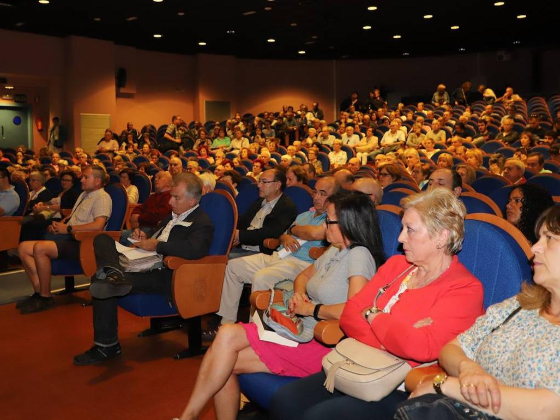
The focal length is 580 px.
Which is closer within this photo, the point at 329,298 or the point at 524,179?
the point at 329,298

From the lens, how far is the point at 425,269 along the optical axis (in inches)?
77.8

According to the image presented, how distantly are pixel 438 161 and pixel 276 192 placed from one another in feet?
7.61

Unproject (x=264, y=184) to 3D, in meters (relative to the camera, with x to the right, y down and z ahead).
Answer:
(-0.12, -0.19, 4.33)

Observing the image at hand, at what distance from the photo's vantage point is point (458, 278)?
1830 mm

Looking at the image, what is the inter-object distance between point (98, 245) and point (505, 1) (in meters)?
10.8

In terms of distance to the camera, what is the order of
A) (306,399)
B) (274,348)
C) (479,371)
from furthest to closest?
(274,348) → (306,399) → (479,371)

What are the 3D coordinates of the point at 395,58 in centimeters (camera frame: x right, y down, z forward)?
(398, -521, 1989)

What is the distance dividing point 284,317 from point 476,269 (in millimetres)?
782

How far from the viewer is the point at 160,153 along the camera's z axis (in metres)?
12.1

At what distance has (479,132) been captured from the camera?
1024 cm

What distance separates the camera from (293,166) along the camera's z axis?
533 centimetres

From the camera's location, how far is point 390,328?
1.81 m

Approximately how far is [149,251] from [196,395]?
1.54 metres

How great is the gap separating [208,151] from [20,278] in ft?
21.9

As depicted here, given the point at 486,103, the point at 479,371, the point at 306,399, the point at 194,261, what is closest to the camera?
the point at 479,371

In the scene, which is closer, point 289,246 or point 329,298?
point 329,298

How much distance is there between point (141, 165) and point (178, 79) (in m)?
10.3

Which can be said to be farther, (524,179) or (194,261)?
(524,179)

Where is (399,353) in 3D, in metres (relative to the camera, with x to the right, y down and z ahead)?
(0.37, 0.44, 1.78)

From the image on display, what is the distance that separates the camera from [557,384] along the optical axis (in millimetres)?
1358

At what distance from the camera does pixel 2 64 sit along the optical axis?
14.1m

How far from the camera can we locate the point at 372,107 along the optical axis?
16.3 m
